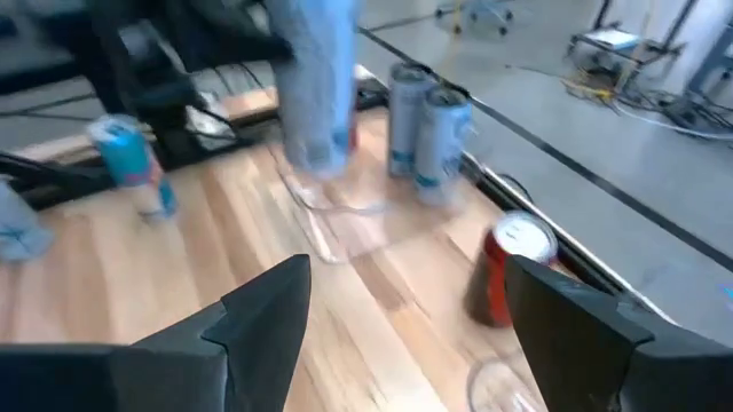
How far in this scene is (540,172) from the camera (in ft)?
6.209

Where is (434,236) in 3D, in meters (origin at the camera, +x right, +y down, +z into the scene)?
(0.082, 0.038, 0.490)

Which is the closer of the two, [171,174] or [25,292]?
[25,292]

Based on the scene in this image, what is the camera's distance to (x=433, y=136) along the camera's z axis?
1.440ft

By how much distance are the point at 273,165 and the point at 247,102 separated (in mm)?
201

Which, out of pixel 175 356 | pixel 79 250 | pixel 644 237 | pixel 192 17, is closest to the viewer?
pixel 175 356

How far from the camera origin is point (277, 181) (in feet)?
1.863

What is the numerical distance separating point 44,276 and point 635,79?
10.427 feet

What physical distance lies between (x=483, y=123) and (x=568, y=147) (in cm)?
48.4

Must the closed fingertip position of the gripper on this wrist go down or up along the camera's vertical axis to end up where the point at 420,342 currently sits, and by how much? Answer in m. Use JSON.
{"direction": "down", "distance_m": 0.123}

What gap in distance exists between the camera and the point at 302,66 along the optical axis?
25.5cm

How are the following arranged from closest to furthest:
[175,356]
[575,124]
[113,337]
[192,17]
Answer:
[175,356] → [192,17] → [113,337] → [575,124]

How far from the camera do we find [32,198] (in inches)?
20.23

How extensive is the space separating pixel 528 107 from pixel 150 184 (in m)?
2.345

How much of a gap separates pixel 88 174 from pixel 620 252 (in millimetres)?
1751

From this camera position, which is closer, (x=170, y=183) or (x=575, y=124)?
(x=170, y=183)

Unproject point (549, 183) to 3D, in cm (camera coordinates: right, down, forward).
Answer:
(87.1, -11.5, 182.6)

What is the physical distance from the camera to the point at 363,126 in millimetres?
670

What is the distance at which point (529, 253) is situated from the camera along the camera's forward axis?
319 mm

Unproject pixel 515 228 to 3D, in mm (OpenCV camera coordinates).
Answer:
(131, 19, 339)

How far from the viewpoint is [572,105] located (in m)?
2.348

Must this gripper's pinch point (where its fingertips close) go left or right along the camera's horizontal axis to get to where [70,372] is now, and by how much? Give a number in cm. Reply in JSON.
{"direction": "left", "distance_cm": 3.9}

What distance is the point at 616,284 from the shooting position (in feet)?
1.381

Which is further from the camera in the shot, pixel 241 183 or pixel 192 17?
pixel 241 183

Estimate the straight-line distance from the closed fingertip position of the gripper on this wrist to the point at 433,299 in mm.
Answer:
333

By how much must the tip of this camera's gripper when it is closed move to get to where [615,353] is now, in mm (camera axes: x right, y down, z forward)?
(31, 6, -46)

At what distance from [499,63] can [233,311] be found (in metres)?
3.079
